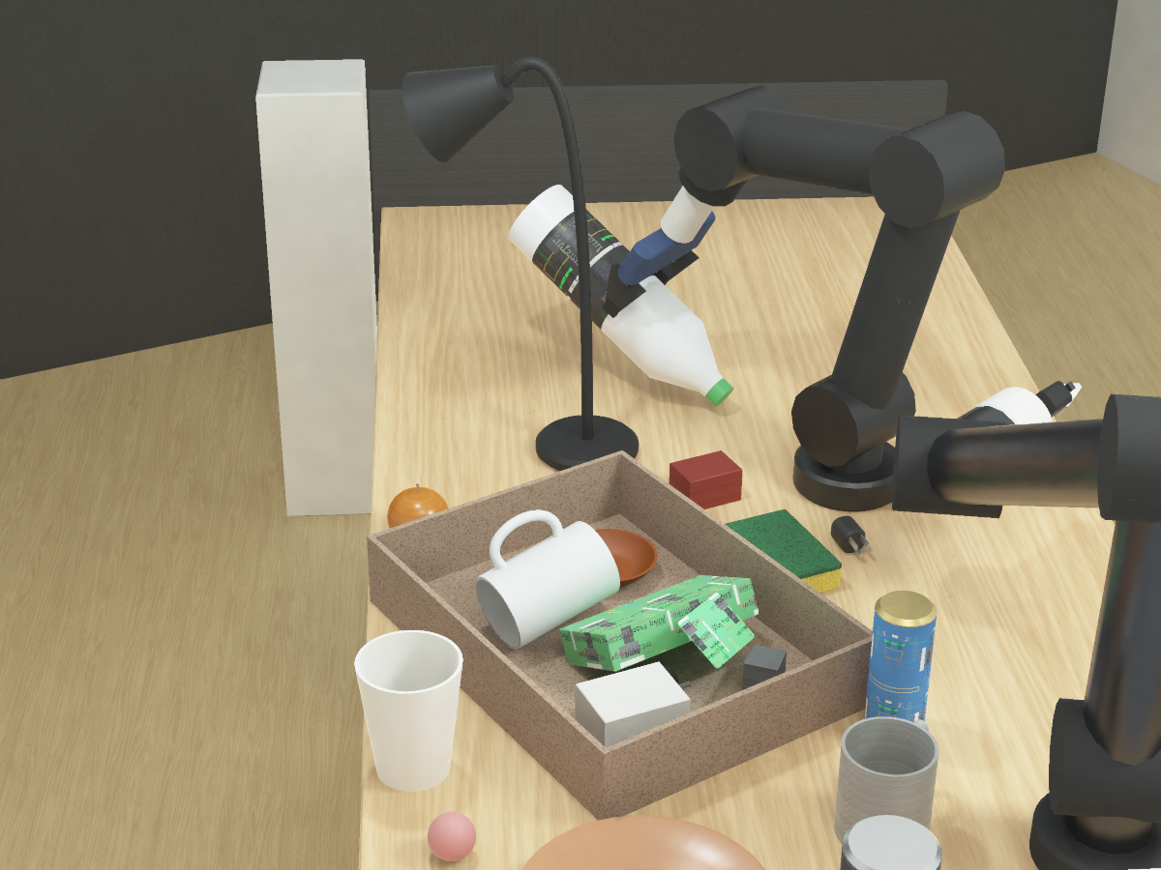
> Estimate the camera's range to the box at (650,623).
Approx. 1.85 m
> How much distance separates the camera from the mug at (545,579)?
Approx. 1.89 m
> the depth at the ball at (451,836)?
Approx. 1.64 m
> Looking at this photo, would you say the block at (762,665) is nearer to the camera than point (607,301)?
Yes
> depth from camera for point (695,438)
Approx. 2.28 m
